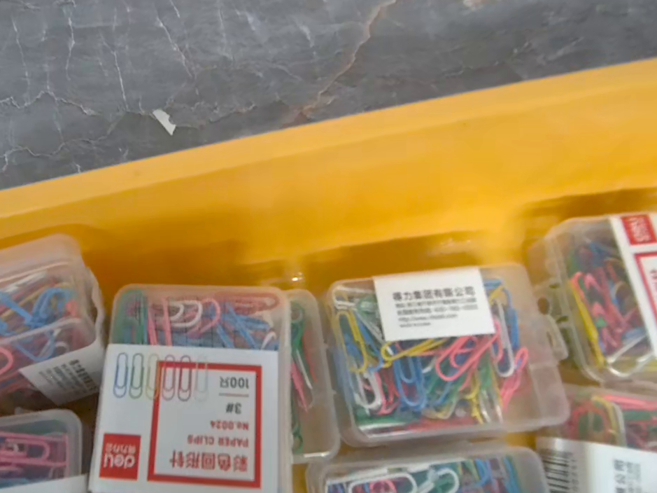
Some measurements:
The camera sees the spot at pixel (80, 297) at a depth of eleven centimetres.
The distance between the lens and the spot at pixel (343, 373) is sixteen centimetres.
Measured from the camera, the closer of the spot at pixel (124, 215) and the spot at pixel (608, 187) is the spot at pixel (124, 215).
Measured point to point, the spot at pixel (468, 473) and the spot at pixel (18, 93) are twenty-two centimetres apart.
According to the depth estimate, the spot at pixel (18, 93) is nineteen centimetres from the camera.
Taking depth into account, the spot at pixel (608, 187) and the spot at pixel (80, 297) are nineteen centimetres apart.
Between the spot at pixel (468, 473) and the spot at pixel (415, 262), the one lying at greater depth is the spot at pixel (415, 262).
